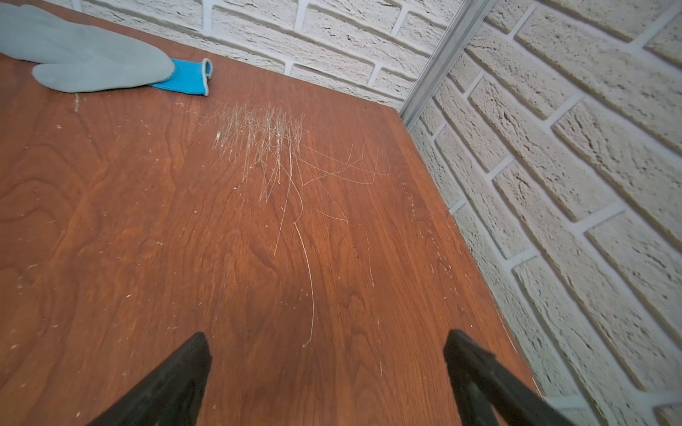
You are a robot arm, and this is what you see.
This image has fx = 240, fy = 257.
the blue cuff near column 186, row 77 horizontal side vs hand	Left.
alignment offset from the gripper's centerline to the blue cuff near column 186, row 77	Left by 0.191 m, then up by 0.090 m.
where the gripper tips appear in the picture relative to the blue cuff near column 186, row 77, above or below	Below.
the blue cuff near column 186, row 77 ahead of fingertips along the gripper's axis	0.314 m.
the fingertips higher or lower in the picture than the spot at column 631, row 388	Higher.
